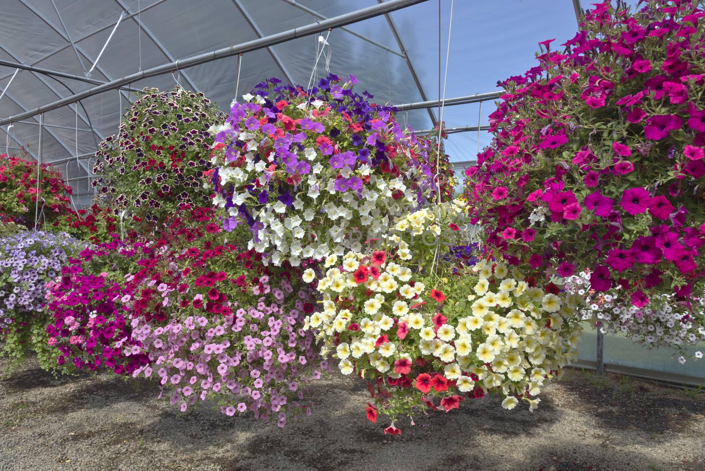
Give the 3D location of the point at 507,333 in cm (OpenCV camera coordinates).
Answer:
(46, 29, 138)

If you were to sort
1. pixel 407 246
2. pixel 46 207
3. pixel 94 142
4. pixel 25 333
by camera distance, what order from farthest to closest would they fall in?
1. pixel 94 142
2. pixel 46 207
3. pixel 25 333
4. pixel 407 246

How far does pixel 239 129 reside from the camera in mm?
1841

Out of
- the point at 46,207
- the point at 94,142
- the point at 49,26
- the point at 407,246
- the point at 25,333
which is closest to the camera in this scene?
the point at 407,246

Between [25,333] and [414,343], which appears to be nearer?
[414,343]

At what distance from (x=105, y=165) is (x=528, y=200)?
9.80 feet

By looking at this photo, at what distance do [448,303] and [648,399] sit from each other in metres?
3.29

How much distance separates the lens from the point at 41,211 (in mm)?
4742

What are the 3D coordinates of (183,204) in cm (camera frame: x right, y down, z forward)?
(-110, -20, 305)

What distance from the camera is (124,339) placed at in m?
2.40

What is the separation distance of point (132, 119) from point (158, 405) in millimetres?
2033

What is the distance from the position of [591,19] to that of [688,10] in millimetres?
229

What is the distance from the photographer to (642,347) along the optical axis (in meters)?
4.32

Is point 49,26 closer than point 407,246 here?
No

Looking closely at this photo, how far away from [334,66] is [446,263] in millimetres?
5078

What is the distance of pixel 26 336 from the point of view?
3.22m

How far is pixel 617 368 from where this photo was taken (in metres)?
4.46

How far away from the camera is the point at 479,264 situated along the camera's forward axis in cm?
159

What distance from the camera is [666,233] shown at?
3.55 ft

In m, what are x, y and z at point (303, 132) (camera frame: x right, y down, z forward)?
(-0.19, -0.40, 1.83)

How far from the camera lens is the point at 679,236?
117 cm

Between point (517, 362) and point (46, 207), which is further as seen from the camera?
point (46, 207)

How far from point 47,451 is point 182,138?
1.99 meters
